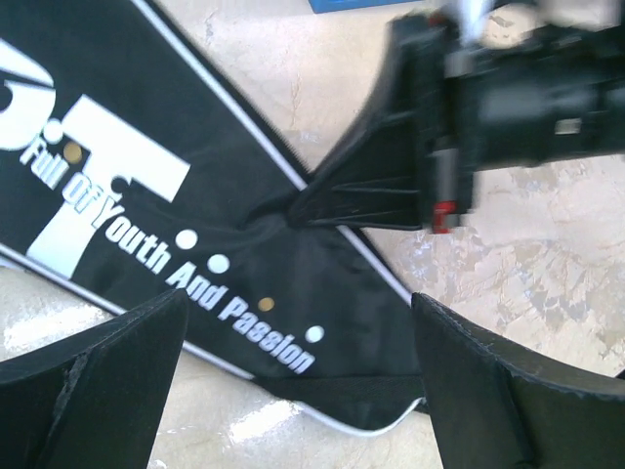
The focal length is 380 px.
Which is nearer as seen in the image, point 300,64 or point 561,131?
point 561,131

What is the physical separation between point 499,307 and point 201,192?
1.007ft

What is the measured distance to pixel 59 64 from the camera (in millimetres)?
228

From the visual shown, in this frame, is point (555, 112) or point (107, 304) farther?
point (107, 304)

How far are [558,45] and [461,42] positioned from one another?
55 mm

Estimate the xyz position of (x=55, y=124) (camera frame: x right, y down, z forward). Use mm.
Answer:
(-162, -70, 232)

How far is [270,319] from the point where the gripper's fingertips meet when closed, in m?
0.12

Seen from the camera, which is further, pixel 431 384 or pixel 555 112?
pixel 555 112

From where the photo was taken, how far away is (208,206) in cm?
25.2

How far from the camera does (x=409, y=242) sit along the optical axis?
0.36 meters

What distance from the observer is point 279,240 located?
26.1cm

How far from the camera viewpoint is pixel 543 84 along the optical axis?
16.9 centimetres

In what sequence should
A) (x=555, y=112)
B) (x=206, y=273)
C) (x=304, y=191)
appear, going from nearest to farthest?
(x=555, y=112)
(x=304, y=191)
(x=206, y=273)

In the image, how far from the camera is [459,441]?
0.10 metres

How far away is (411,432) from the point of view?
12.56 inches

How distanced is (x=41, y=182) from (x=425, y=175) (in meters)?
0.23

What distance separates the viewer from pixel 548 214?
0.44 meters

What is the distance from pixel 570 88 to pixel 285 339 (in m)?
0.21

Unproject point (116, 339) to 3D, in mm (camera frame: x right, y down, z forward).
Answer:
(-50, 25, 94)

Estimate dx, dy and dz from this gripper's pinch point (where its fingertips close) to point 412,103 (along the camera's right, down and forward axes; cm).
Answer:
(5.2, -8.7, 2.8)

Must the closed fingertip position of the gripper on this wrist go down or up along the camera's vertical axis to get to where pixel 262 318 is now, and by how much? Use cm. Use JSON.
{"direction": "down", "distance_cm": 3.0}

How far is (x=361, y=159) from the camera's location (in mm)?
204

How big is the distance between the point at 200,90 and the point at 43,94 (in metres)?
0.09

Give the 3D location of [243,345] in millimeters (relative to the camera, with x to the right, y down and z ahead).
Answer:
(-51, 73, 257)

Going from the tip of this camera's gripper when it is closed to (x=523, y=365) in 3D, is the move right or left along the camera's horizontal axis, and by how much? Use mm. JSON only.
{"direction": "right", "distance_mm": 51}

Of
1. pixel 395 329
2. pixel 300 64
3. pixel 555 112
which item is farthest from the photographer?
pixel 300 64

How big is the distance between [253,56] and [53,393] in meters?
0.35
